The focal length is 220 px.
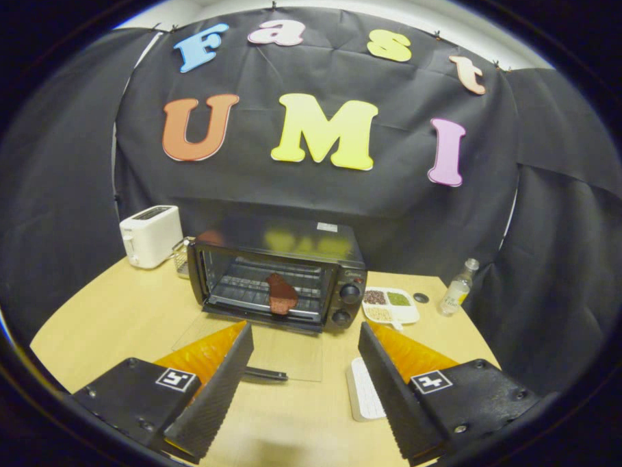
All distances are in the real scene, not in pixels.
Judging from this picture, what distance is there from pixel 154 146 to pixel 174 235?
0.446 metres

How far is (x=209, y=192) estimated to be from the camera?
74.8 cm

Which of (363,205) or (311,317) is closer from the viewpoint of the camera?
(311,317)

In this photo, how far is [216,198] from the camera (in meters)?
0.757

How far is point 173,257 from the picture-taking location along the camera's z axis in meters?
0.636

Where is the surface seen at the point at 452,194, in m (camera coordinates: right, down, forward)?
(0.563, -0.184, 0.732)

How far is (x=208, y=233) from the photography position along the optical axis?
431 mm

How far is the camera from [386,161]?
723 millimetres

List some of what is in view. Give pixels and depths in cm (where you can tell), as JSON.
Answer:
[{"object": "white divided dish", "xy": [391, 305], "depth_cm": 52.8}, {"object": "black toaster oven", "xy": [305, 264], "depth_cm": 38.1}, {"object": "white toaster", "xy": [150, 235], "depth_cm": 51.7}, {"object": "dark handle", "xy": [265, 375], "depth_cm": 28.2}, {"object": "small clear bottle", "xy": [457, 287]}]

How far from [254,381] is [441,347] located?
0.429m

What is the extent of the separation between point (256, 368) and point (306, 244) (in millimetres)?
290

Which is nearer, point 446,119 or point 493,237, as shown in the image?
point 446,119

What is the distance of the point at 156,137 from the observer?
2.106 feet

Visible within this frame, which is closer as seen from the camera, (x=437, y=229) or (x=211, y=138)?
(x=211, y=138)

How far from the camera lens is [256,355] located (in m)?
0.357

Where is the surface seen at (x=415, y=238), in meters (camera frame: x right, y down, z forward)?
(0.413, 0.021, 0.808)

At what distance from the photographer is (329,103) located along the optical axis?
25.84 inches

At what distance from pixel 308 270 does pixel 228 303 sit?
25.3 centimetres
